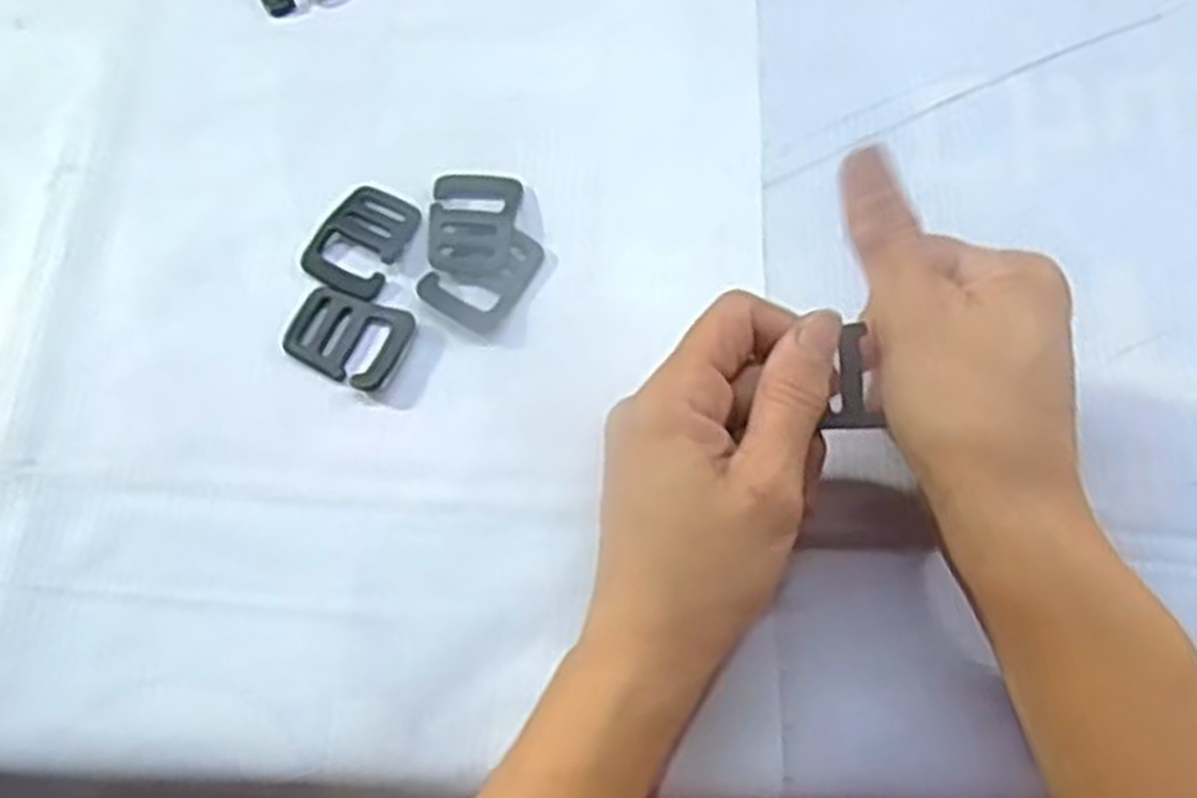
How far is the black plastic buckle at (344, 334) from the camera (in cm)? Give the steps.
Opposite edges: (295, 315), (401, 359)
Actual size: about 4.2 cm
Apparent size = sqrt((401 - 295)^2 + (359 - 315)^2) = 115 px
Focal length: about 1040 px
Distance = focal length * actual size / apparent size = 1040 * 4.2 / 115 = 38.0 cm
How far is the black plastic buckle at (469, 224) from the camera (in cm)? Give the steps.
Opposite edges: (474, 174), (474, 272)
Actual size: about 3.6 cm
Apparent size = 272 - 174 = 98 px
Distance = focal length * actual size / apparent size = 1040 * 3.6 / 98 = 38.2 cm
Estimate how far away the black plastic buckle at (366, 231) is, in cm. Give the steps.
Opposite edges: (390, 193), (331, 288)
Actual size: about 4.2 cm
Apparent size = sqrt((390 - 331)^2 + (288 - 193)^2) = 112 px
Distance = focal length * actual size / apparent size = 1040 * 4.2 / 112 = 39.0 cm
